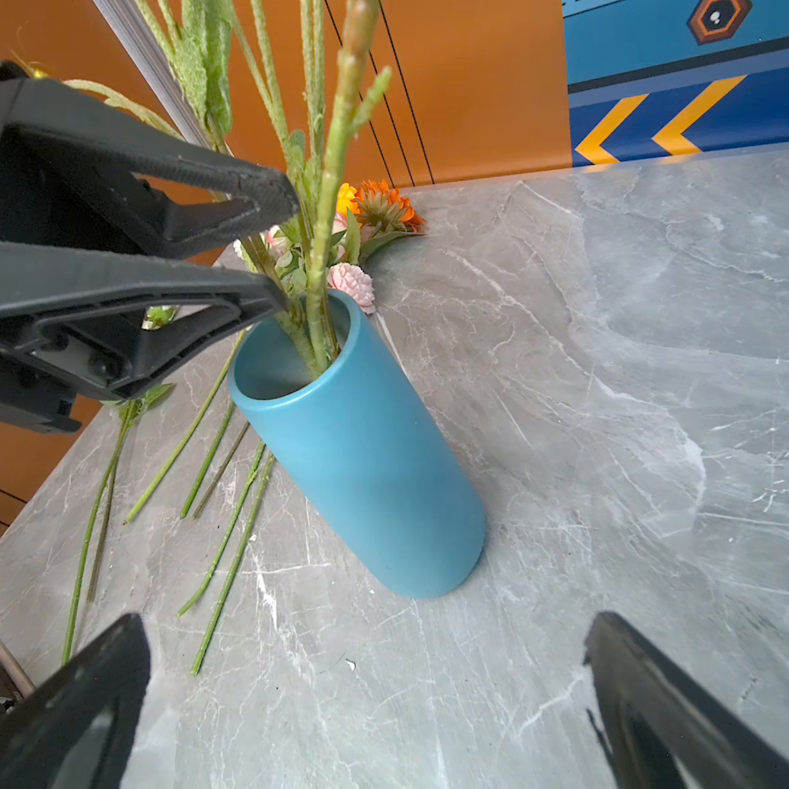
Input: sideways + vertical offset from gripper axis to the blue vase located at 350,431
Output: left: 6 millimetres / down: 22 millimetres
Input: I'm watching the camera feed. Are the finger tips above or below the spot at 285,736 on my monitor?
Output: above
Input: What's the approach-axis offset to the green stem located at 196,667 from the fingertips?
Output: 169 millimetres
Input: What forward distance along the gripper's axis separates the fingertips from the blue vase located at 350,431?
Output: 107 millimetres
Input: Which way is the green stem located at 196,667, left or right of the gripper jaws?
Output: left
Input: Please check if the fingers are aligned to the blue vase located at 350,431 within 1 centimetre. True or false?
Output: false
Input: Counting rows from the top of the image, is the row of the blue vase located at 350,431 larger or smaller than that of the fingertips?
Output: smaller
